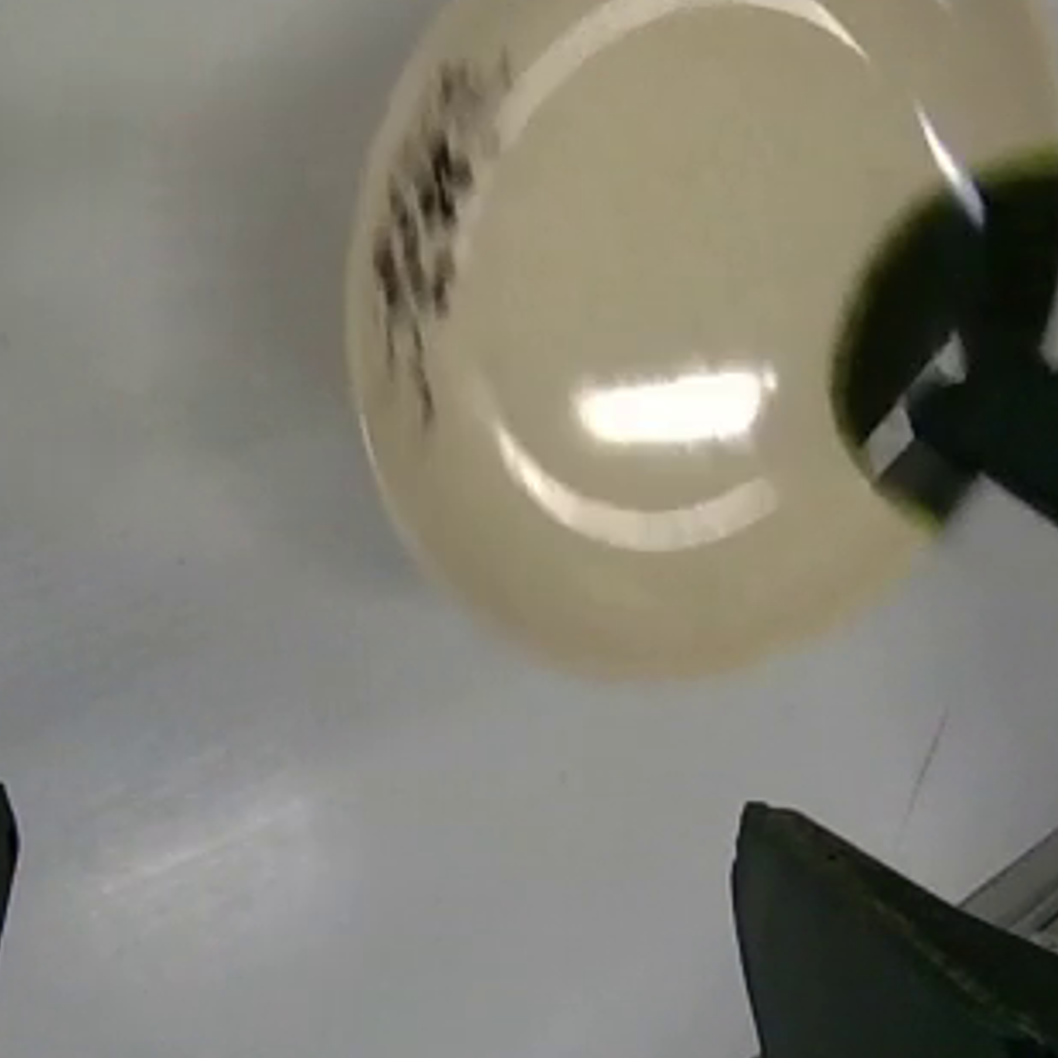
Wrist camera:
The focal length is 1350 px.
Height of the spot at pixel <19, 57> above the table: 0.0 inches
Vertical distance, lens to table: 11.5 inches
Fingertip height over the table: 6.7 inches
